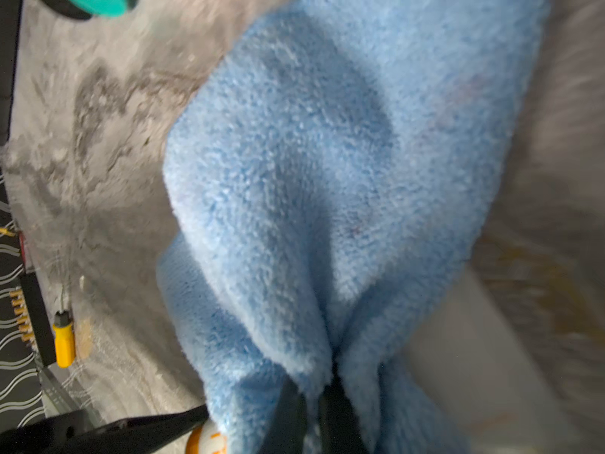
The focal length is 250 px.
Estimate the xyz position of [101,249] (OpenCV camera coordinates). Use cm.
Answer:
(-19.2, 2.0, 25.6)

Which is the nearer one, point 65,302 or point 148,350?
point 148,350

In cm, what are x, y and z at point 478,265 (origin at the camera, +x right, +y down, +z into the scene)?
(5.5, 1.1, 7.6)

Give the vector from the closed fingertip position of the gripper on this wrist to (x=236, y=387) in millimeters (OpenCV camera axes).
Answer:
(-30, 6, 1)

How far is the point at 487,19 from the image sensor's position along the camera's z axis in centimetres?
5.8

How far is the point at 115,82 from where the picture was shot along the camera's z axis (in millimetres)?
188

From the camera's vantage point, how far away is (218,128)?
0.074 meters

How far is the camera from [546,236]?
0.213 feet

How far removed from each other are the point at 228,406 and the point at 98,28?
25.0cm

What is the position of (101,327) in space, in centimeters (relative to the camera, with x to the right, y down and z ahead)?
(-22.2, 10.4, 29.6)

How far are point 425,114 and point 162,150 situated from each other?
159 millimetres

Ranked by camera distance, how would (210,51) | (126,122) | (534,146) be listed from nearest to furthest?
1. (534,146)
2. (210,51)
3. (126,122)

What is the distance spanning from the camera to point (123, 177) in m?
0.205

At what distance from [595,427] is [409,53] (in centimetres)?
10.7

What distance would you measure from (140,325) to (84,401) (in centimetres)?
28.8

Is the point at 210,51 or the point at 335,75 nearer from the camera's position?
the point at 335,75

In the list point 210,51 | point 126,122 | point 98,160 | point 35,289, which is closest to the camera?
point 210,51

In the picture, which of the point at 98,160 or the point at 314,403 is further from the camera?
the point at 98,160

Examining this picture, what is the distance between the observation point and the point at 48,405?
1.860 ft

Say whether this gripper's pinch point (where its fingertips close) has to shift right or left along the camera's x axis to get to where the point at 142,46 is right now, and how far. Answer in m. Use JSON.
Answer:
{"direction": "left", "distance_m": 0.104}

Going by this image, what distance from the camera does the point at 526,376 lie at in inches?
2.86

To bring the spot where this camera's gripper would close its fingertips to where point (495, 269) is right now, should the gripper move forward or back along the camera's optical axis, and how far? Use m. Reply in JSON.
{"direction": "back", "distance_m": 0.023}

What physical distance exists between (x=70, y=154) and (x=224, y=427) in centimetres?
29.9

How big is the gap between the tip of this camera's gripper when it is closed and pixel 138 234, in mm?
177

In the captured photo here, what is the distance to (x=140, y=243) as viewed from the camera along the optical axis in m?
0.205

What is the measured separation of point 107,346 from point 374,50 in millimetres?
366

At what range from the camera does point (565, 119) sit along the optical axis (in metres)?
0.059
